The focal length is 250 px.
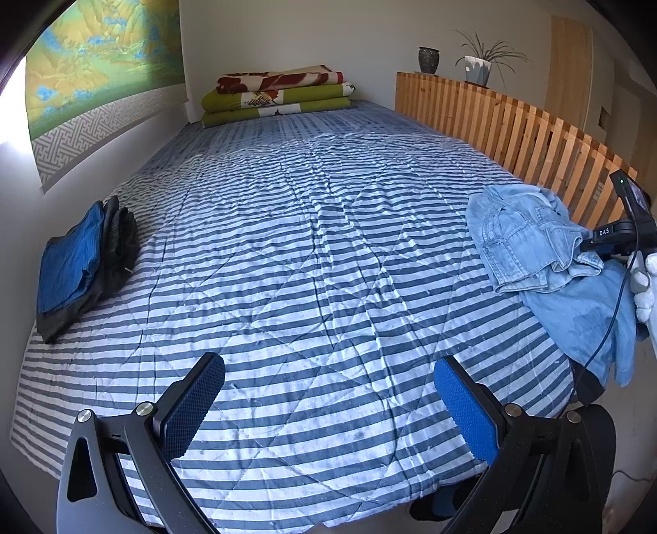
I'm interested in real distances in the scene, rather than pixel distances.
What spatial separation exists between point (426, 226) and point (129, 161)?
1198mm

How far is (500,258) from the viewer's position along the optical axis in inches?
14.11

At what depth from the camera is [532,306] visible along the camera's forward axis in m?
0.30

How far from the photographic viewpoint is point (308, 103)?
126.1 centimetres

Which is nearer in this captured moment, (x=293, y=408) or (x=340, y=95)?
(x=293, y=408)

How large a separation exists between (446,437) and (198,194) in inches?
27.19

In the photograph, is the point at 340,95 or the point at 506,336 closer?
the point at 506,336

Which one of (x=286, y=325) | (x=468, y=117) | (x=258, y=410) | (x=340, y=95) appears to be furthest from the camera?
(x=340, y=95)

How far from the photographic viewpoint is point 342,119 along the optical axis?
3.654ft

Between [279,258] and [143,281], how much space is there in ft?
0.84

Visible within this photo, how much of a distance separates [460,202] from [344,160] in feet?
1.08

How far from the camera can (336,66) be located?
142.3cm

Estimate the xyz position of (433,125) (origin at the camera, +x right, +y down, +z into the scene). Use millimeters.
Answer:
(540, -789, 1067)

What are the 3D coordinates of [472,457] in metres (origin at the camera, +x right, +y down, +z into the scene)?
(0.145, 0.182, 0.180)

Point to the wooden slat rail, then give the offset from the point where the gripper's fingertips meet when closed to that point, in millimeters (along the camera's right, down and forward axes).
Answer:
[513, 123], offset (658, -583, 473)

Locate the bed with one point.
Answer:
(312, 255)

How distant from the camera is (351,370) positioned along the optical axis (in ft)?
0.88

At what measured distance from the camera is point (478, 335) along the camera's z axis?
28.9 cm

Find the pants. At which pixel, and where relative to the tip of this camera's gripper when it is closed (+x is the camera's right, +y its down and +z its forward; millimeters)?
(534, 242), offset (337, -92, 186)

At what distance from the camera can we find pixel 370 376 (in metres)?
0.27
